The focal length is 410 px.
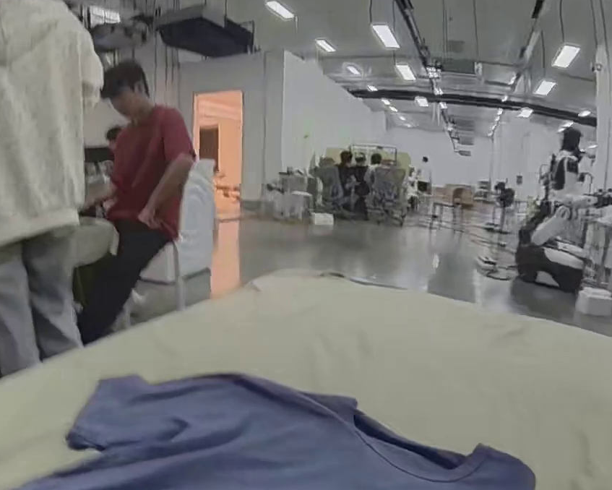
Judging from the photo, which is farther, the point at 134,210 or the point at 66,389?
the point at 134,210

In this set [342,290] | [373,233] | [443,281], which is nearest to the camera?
[342,290]

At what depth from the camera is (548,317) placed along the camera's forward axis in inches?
107.97

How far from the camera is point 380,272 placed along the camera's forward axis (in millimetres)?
3686

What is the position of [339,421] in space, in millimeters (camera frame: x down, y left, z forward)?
(214, -47, 474)

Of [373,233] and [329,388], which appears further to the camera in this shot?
[373,233]

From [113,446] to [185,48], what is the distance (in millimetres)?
7721

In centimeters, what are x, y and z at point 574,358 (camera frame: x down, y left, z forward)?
(21.2, -60.1, 77.0)

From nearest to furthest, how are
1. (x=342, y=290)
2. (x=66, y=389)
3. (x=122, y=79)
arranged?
1. (x=66, y=389)
2. (x=342, y=290)
3. (x=122, y=79)

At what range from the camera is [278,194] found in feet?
22.183

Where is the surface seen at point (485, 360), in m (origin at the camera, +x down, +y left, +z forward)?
(0.199, -0.343, 0.715)

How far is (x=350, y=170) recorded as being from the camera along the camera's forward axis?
6904 mm

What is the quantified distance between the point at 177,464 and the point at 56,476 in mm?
123

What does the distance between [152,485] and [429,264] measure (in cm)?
413.1

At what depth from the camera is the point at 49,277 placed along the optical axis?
919 mm

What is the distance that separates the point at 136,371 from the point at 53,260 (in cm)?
56.3

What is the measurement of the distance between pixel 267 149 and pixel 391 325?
653.2 centimetres

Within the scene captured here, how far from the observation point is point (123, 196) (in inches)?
67.68

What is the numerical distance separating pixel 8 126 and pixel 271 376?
2.581 feet

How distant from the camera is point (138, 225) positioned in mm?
1653

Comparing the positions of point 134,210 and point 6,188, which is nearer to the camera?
point 6,188

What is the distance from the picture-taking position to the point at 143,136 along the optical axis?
169.4 centimetres

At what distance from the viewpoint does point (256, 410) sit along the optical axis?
18.91 inches
